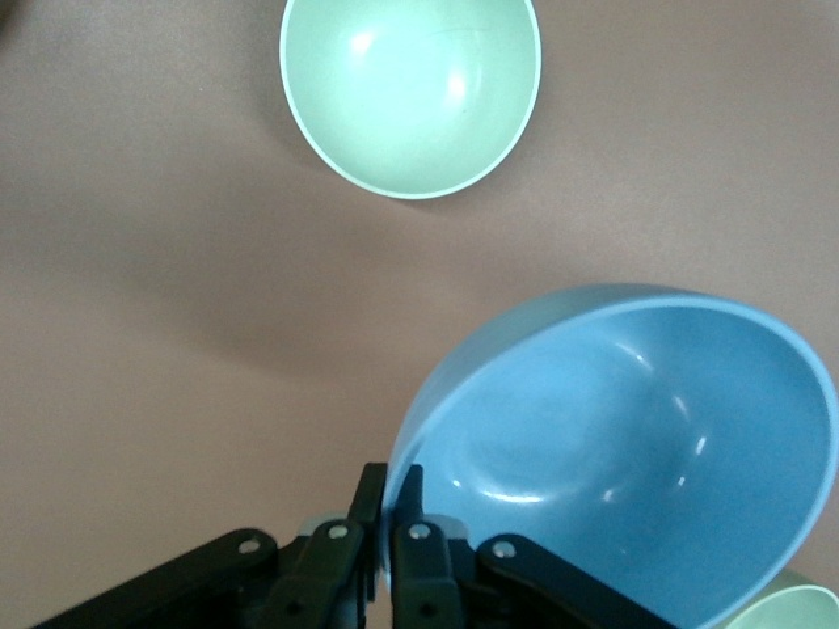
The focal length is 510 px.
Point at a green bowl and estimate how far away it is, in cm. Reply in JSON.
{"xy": [412, 92], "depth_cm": 30.6}
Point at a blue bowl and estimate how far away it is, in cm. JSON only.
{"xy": [643, 429], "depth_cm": 18.6}
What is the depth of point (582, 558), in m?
0.189
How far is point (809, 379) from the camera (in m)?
0.139
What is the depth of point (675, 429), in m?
0.181
